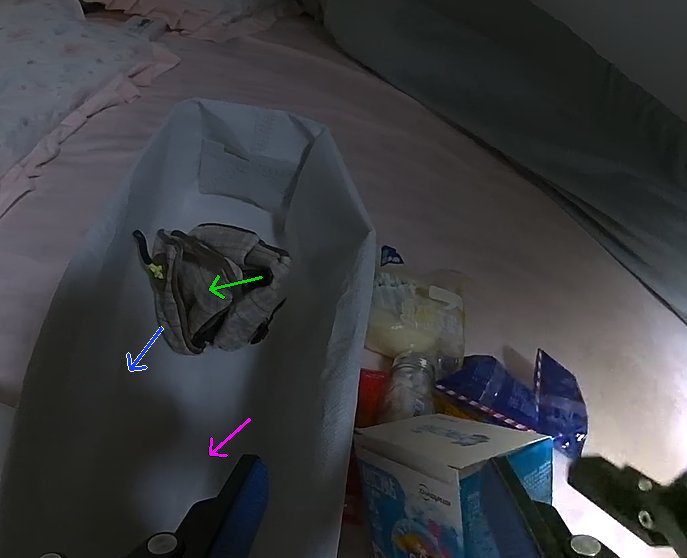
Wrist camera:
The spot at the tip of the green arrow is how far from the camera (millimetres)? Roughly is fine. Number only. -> 195
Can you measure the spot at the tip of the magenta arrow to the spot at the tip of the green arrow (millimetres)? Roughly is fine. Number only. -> 90
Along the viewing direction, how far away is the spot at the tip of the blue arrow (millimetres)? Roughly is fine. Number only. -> 216
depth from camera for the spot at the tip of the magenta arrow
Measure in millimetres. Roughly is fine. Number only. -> 203
